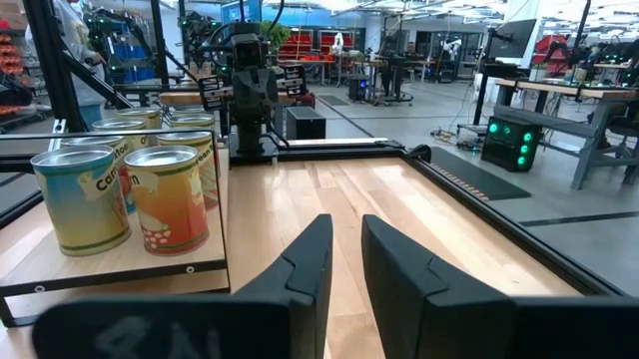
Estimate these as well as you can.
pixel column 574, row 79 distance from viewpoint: 2834mm
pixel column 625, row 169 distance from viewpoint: 3418mm
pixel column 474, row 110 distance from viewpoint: 4485mm
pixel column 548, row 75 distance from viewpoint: 3050mm
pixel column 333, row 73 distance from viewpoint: 5324mm
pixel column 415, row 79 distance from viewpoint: 5771mm
